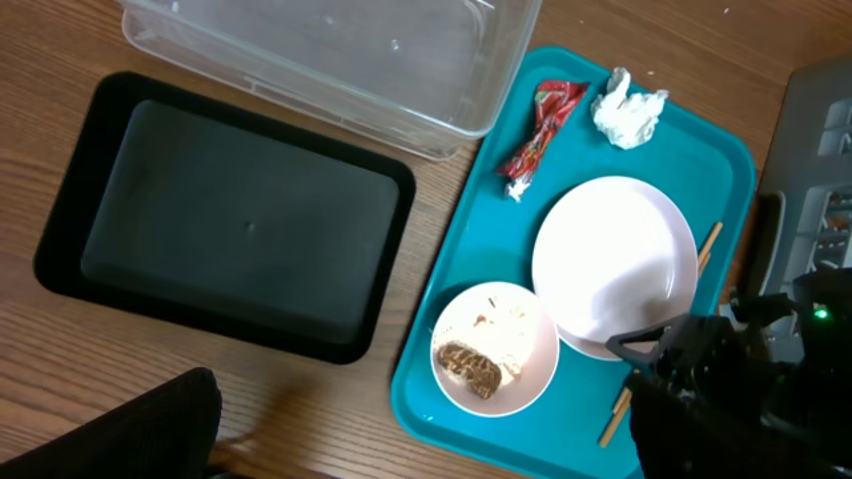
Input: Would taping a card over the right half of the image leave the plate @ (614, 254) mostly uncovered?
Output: No
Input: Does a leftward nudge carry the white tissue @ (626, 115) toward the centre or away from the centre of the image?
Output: Toward the centre
